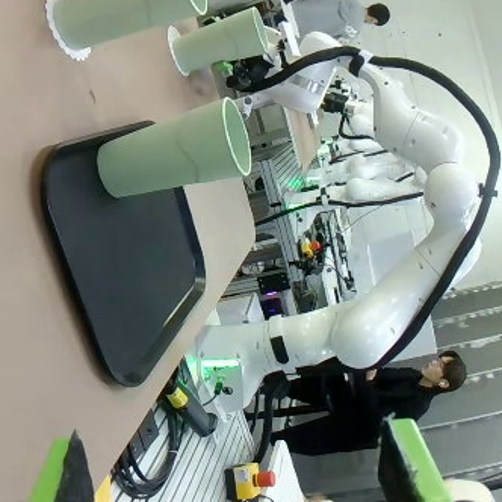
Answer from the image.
Vertical direction in the photo, the black tray @ column 129, row 260 to the cups: up.
For it to be horizontally centred in the picture, the black tray @ column 129, row 260 would have to travel to the right.
